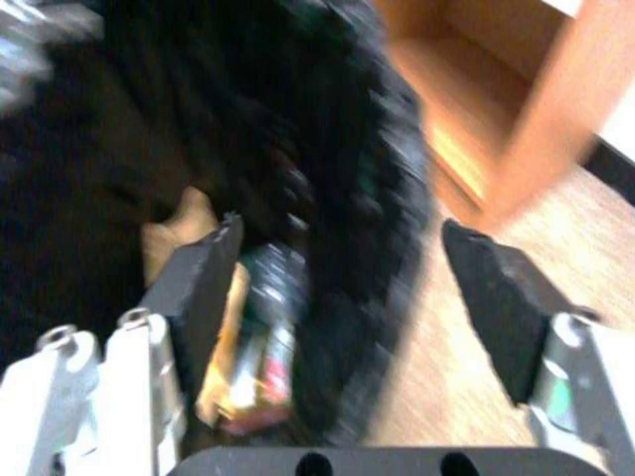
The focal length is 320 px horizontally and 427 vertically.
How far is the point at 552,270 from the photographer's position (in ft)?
1.680

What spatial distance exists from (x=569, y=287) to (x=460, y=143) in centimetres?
24.0

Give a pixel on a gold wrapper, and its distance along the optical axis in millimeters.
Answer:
(229,377), 266 millimeters

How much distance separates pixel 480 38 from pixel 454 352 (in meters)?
0.576

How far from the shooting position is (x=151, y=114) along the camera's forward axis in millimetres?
264

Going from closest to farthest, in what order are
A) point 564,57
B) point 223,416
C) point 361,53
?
point 361,53, point 223,416, point 564,57

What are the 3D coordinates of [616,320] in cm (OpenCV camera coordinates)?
(44.1, 9.2, 47.2)

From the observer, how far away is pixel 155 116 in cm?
26.7

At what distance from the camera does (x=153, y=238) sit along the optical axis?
30.9cm

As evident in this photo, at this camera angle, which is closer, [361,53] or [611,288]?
[361,53]

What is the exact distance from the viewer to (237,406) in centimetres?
25.5

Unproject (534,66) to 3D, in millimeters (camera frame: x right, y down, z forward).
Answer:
(440, -263, 649)

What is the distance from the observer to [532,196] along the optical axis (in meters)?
0.552

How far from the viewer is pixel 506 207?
0.507m

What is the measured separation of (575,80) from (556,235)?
23.2 centimetres

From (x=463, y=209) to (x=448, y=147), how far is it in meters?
0.083

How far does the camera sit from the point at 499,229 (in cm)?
54.0

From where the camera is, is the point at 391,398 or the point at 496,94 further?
the point at 496,94

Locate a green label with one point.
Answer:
(273,298)
